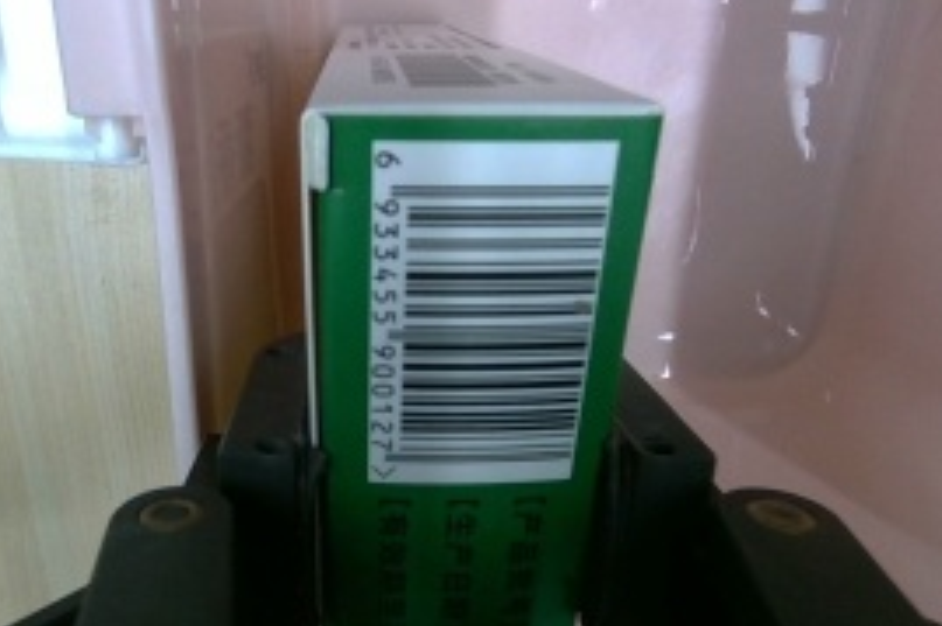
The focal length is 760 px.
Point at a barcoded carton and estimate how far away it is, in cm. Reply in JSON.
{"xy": [474, 152], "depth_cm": 6.4}
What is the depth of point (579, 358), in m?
0.07
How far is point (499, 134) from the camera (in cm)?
6.3
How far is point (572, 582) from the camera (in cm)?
8.2
